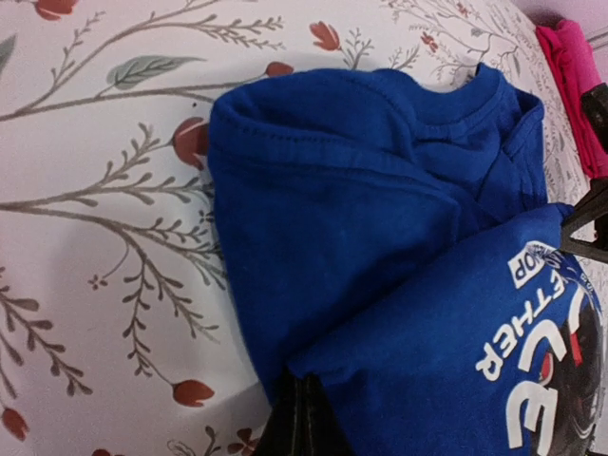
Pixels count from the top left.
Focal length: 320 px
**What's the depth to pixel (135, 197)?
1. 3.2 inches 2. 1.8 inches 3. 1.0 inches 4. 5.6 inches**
1.

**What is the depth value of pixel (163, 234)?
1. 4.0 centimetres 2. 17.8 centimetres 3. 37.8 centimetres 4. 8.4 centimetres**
4.

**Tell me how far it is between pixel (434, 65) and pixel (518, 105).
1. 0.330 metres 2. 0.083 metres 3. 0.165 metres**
2.

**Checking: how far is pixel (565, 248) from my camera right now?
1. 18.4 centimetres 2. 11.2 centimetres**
1.

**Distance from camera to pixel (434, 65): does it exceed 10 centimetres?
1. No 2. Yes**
2.

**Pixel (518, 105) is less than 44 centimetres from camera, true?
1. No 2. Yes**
2.

